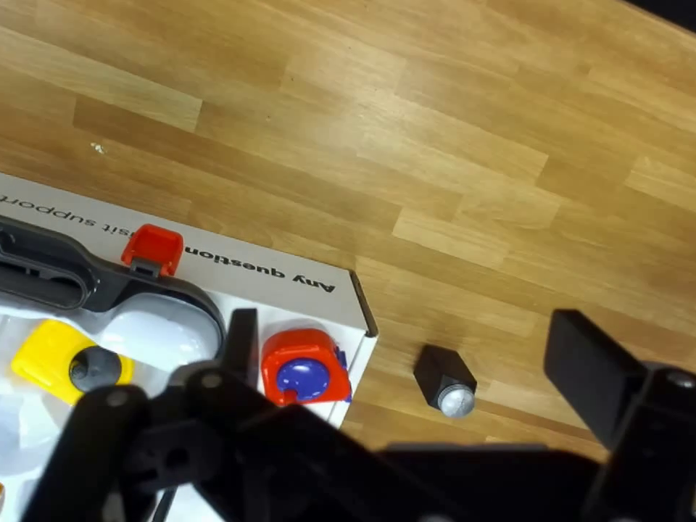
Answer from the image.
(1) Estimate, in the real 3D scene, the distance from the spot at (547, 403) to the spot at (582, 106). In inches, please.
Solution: ~11.8 in
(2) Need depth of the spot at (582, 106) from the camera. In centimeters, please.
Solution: 45.1 cm, roughly.
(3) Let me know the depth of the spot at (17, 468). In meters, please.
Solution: It's roughly 0.338 m from the lens.
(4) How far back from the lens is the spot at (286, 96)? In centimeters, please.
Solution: About 42.0 cm from the camera.
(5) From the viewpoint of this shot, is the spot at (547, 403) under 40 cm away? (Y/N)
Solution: N
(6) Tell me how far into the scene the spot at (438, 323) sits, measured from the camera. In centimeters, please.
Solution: I'd say 51.5 cm.
